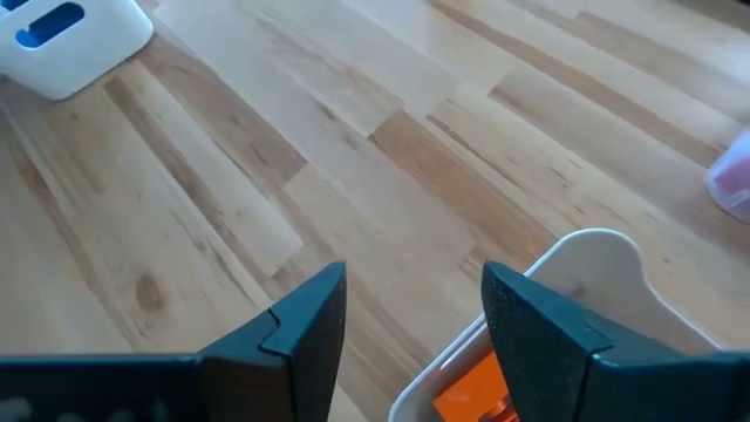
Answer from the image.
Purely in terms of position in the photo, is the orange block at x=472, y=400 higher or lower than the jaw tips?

Lower.

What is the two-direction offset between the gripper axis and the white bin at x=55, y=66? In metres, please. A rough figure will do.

0.31 m left, 0.06 m up.

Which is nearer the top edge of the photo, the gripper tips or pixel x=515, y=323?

The gripper tips.

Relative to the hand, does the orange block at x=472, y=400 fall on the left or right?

Right.

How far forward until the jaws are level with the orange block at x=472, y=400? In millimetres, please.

Approx. 58 mm.

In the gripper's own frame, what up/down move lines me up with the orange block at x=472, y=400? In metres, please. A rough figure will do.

0.11 m down.

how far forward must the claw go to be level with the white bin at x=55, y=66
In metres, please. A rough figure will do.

Approx. 0.27 m.

